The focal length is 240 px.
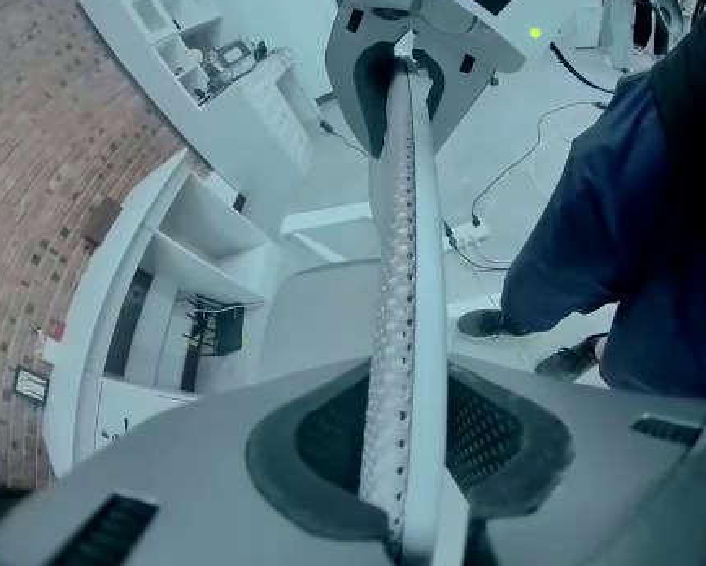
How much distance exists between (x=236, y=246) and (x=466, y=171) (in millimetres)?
1319

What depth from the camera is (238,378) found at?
1.177 metres

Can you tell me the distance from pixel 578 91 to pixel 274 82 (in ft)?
6.923

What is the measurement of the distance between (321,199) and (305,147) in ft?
1.782

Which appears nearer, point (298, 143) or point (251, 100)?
point (251, 100)

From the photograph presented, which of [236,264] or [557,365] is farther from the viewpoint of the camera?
[236,264]

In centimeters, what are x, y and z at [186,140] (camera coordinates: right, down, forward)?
(-116.5, -88.8, 136.0)

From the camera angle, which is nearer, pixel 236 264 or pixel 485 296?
pixel 485 296

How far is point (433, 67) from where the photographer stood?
99 millimetres

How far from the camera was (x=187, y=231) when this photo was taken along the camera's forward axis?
1251 millimetres

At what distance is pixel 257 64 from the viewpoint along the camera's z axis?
4.071 ft

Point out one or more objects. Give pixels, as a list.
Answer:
- perforated backrest (402, 249)

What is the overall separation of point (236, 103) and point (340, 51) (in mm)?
1483

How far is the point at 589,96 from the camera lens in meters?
0.840

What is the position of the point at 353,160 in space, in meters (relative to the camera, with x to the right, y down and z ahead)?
(-0.013, -0.799, 1.481)

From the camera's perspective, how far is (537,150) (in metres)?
0.903

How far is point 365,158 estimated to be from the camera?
4.718 feet

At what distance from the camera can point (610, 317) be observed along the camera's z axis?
0.567 meters
